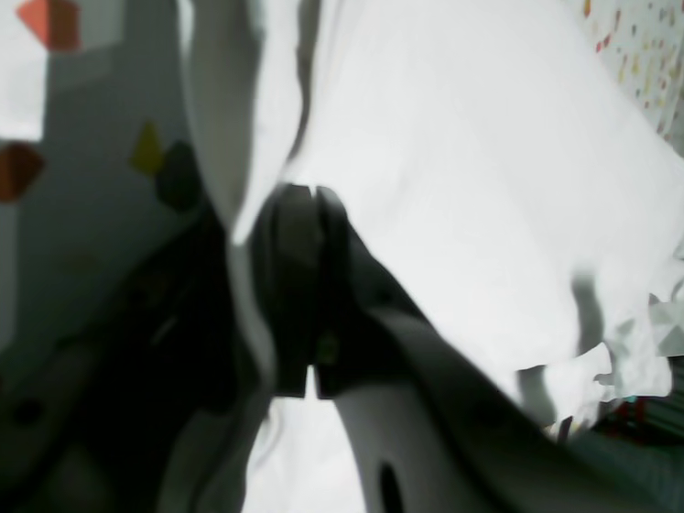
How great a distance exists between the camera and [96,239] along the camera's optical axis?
0.087 meters

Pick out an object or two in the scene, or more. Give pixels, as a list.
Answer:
- shirt [482,151]

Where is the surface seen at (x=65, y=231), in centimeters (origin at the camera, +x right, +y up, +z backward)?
(-4.9, 0.4, -8.3)

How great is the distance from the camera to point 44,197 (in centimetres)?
7.8

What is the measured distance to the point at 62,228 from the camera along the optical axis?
8.2 centimetres

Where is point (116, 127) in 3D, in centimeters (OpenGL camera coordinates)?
(-4.1, 2.3, -8.6)

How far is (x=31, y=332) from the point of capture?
8.1 centimetres

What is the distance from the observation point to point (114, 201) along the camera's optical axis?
0.089 m

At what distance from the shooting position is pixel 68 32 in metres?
0.076

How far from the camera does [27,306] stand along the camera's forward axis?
0.080 metres

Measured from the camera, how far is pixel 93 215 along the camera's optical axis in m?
0.086
